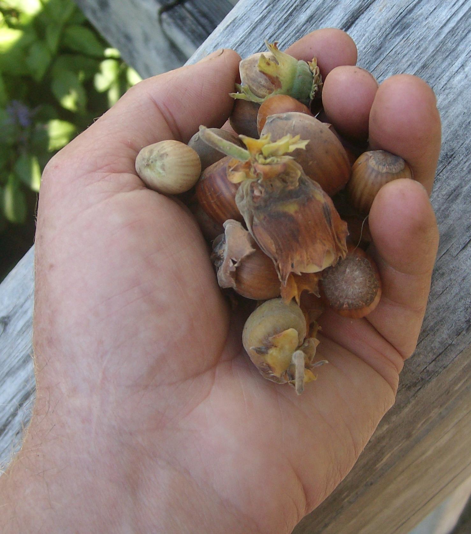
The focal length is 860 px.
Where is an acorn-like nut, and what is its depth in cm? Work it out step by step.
Pixel: (281, 343)
Opposite edges: (262, 304), (302, 389)
Size in the image = sqrt((302 - 262)^2 + (389 - 304)^2) = 94 px
Real size: about 2.6 cm
Distance from the camera = focal length * real size / size in the image = 860 * 2.6 / 94 = 23.8 cm
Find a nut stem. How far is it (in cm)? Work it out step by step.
Pixel: (223, 145)
Opposite edges: (199, 131), (249, 158)
Size in the image = sqrt((249 - 199)^2 + (158 - 131)^2) = 57 px
Real size: about 1.4 cm
Distance from the camera = focal length * real size / size in the image = 860 * 1.4 / 57 = 21.1 cm
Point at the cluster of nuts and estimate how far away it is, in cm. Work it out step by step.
Pixel: (279, 211)
Opposite edges: (250, 56), (314, 376)
Size in the image = sqrt((314 - 250)^2 + (376 - 56)^2) = 326 px
Real size: about 9.1 cm
Distance from the camera = focal length * real size / size in the image = 860 * 9.1 / 326 = 24.0 cm
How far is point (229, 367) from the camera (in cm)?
24.9
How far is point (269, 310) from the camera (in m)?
0.237
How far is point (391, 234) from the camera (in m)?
0.233
